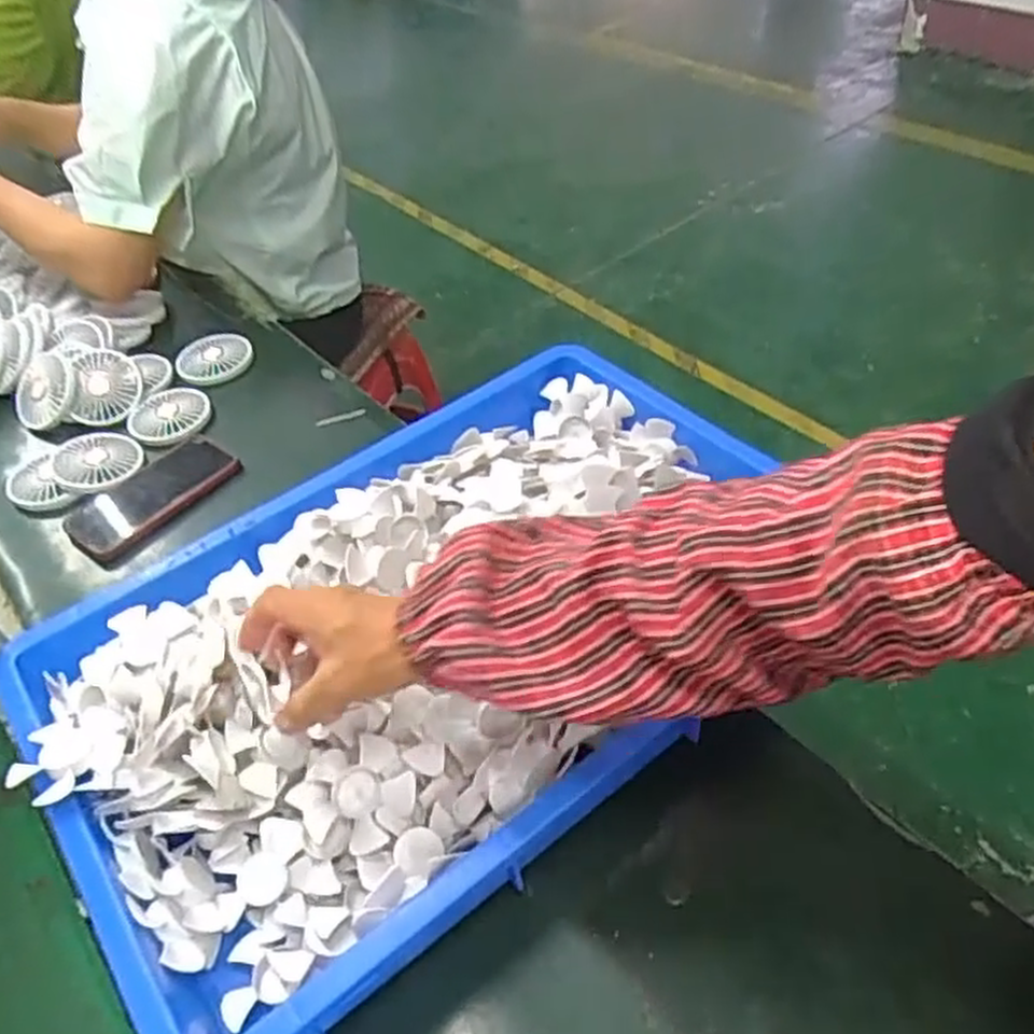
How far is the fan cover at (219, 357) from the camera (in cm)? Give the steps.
Edges: (175, 373), (253, 347)
True span ≈ 9.7 cm
Apparent span = √((253 - 175)² + (373 - 347)²) = 82 px
Focal length ≈ 840 px
Depth = focal length × true span / apparent span = 840 × 9.7 / 82 = 99.4 cm
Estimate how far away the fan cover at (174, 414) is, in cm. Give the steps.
Edges: (128, 433), (210, 401)
True span ≈ 9.7 cm
Apparent span = √((210 - 128)² + (433 - 401)²) = 88 px
Depth = focal length × true span / apparent span = 840 × 9.7 / 88 = 92.6 cm
